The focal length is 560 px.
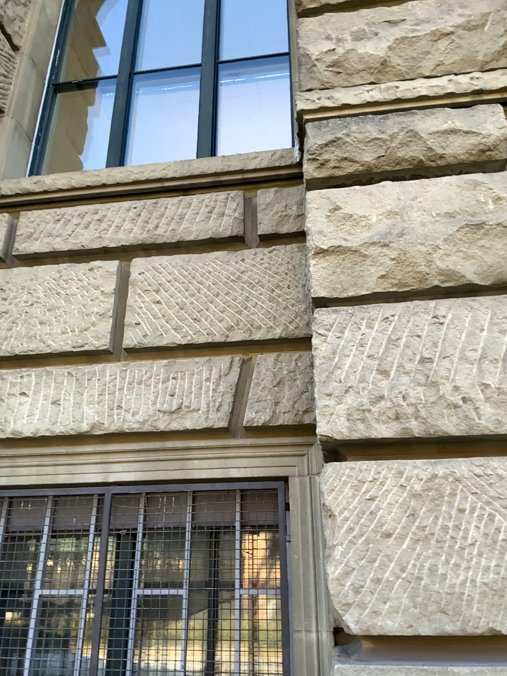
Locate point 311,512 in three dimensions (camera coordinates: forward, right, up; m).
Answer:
(1.97, 0.21, -0.64)

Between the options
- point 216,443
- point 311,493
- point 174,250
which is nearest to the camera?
point 311,493

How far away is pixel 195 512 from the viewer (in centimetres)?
221

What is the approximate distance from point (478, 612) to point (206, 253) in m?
1.67

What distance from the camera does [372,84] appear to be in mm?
2309

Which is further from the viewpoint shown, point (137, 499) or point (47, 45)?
point (47, 45)

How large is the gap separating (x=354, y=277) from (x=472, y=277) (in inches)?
15.1

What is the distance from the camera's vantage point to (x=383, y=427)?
1.64 metres

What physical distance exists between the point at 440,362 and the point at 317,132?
1060 millimetres

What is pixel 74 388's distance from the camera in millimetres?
2279

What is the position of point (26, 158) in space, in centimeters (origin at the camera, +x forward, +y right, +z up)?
(328, -132, 101)

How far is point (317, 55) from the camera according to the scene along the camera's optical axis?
2.44 m

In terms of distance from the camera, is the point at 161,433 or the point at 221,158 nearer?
the point at 161,433

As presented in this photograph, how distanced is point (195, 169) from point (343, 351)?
1344 millimetres

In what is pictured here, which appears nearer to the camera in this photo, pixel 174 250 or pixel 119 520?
pixel 119 520

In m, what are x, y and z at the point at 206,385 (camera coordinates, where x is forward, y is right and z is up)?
(2.21, -0.18, -0.22)

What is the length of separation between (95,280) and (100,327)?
0.80 feet

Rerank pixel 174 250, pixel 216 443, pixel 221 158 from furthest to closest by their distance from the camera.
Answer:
pixel 221 158 → pixel 174 250 → pixel 216 443

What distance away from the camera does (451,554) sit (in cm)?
147

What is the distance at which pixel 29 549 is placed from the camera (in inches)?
88.5

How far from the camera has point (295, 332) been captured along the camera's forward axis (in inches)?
88.2

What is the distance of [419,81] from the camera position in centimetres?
227

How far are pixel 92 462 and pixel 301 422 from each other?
84 cm
